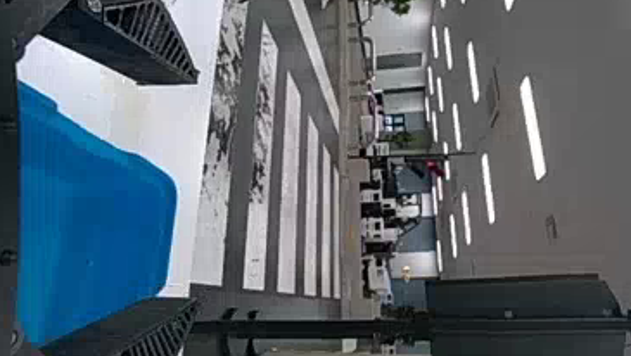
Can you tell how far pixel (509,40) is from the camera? 196.0 inches
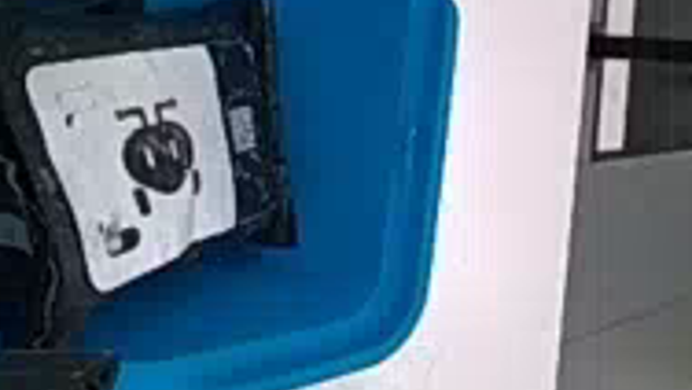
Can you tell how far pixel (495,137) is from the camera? 15.4 inches
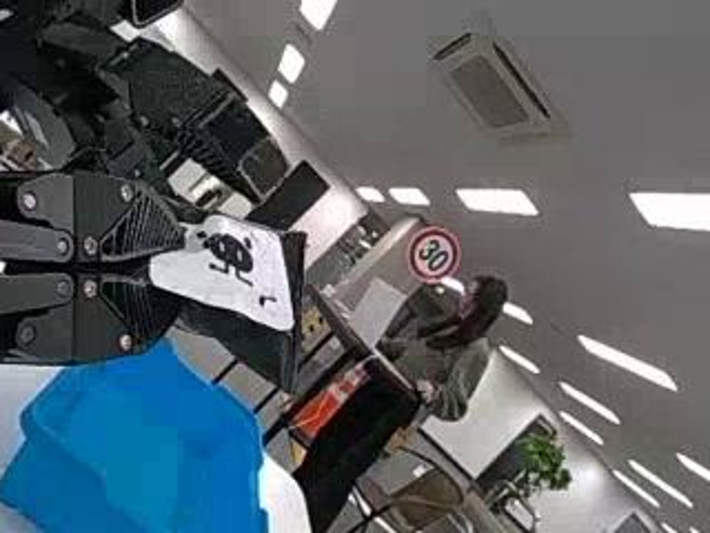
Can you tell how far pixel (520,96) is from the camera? 122.9 inches
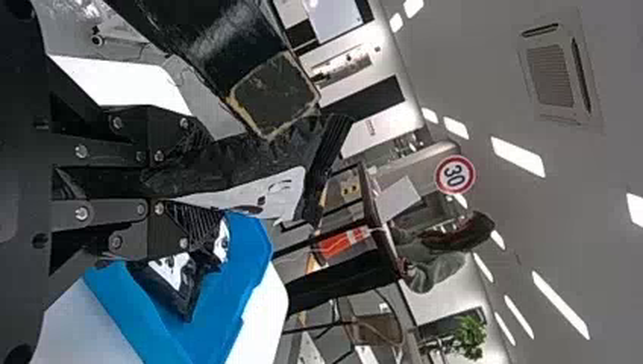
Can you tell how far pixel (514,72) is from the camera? 134.2 inches
